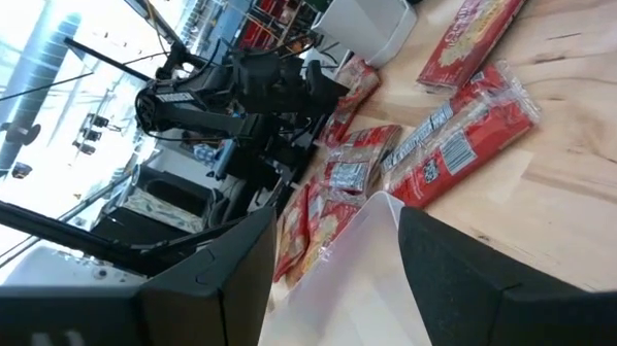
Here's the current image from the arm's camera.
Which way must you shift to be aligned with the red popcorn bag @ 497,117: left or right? right
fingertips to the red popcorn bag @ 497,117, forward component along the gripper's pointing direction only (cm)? 17.5 cm
